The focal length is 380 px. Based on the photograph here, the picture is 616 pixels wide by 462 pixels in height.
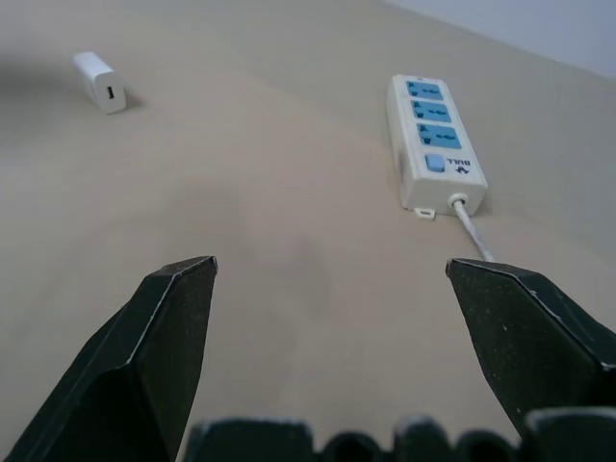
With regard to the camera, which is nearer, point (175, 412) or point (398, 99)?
point (175, 412)

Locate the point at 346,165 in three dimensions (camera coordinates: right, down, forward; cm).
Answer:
(3.8, -5.7, 33.0)

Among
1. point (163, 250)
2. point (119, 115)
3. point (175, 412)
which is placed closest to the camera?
point (175, 412)

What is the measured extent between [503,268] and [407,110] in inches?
10.55

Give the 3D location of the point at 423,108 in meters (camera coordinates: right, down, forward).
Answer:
(0.104, -0.106, 0.327)

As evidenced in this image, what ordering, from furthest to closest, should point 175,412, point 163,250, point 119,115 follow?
point 119,115, point 163,250, point 175,412

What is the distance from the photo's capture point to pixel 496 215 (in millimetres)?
305

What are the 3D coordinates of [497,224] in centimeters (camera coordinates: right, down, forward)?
(15.3, -0.5, 29.7)

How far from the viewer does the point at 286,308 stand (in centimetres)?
22.2

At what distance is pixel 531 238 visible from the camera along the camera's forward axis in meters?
0.290

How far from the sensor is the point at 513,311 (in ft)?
0.246

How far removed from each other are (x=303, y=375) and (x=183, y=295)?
13.0cm

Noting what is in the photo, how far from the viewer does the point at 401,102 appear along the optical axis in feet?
1.088

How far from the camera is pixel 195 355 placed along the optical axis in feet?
0.273

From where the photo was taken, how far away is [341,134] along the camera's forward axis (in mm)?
361

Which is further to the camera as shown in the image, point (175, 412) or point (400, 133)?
point (400, 133)

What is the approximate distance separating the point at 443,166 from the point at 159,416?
0.252m

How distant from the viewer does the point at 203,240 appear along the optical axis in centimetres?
25.5

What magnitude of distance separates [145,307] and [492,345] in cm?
7.2

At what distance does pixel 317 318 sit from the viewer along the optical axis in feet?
0.722

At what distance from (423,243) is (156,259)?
18.3cm

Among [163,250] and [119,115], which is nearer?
[163,250]

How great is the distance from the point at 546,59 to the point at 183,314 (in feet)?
2.125
